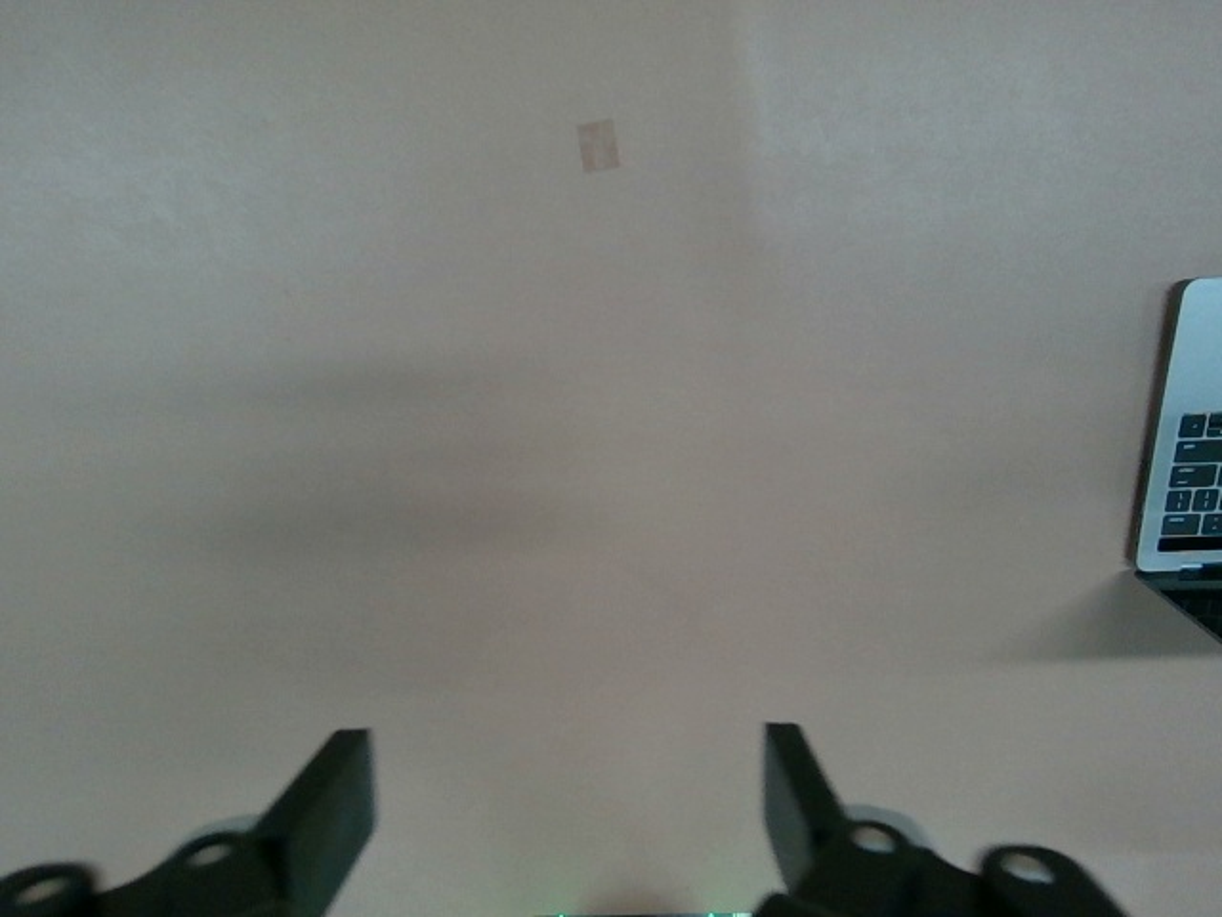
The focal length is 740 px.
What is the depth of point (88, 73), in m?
0.465
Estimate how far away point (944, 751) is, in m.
0.596
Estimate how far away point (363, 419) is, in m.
0.527
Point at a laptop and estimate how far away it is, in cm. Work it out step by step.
Location: (1177, 533)
Edge pixels: (1177, 285), (1177, 606)
Size in pixels = 606 - 285 = 321 px
Physical size ~ 21.9 cm
Depth = focal length * physical size / size in pixels = 740 * 21.9 / 321 = 50.5 cm
